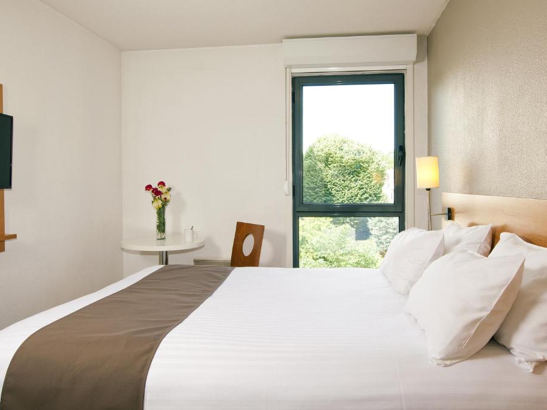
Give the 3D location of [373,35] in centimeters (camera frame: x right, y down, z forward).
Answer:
(88, -150, 355)

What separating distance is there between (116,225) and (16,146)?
4.50ft

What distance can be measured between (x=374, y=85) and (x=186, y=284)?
8.67ft

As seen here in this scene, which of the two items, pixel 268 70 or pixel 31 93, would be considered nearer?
pixel 31 93

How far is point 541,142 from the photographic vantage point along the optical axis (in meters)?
1.69

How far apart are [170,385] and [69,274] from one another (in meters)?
2.47

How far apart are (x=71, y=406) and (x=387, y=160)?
10.5 ft

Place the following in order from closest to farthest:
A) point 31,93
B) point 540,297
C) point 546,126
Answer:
point 540,297 < point 546,126 < point 31,93

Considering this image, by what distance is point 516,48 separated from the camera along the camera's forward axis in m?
1.90

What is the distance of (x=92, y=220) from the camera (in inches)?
141

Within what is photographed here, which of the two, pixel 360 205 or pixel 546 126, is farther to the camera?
pixel 360 205

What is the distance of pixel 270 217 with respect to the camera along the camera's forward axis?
3871 mm

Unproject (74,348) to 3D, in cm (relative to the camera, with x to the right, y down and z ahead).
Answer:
(-66, 48, 134)

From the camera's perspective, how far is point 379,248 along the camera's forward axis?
3779 millimetres

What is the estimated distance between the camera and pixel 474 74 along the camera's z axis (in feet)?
8.08

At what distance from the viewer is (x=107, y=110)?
378cm

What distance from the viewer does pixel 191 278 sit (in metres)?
2.33

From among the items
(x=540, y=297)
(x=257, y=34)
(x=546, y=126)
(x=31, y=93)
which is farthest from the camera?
(x=257, y=34)

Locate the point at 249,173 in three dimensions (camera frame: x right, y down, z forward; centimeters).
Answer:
(-23, -30, 389)

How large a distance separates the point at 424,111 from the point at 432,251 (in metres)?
2.08

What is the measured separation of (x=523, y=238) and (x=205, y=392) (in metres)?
1.48

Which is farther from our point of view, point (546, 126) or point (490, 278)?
point (546, 126)

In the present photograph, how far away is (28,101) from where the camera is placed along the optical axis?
2852 millimetres
